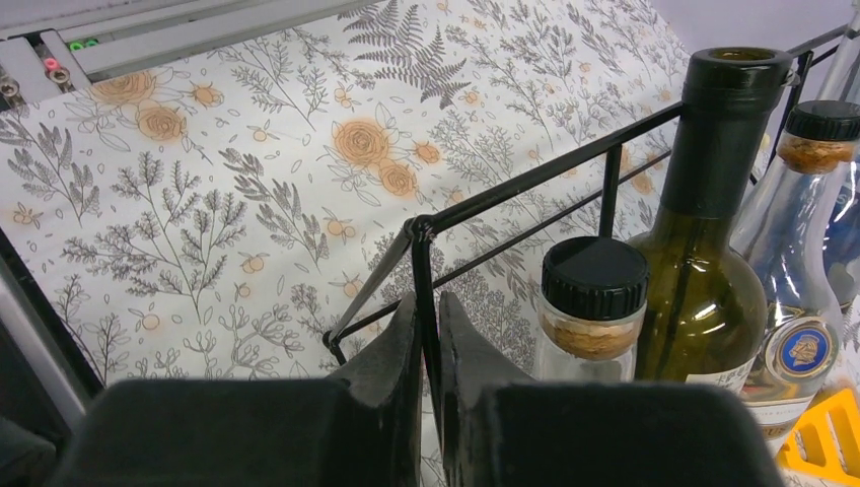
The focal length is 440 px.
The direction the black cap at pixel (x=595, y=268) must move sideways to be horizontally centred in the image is left.
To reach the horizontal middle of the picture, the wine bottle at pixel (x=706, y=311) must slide left.
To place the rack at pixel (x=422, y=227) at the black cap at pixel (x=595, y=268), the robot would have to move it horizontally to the right in the image.
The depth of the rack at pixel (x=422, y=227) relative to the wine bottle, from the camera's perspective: closer.
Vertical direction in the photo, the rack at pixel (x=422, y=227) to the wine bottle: down.
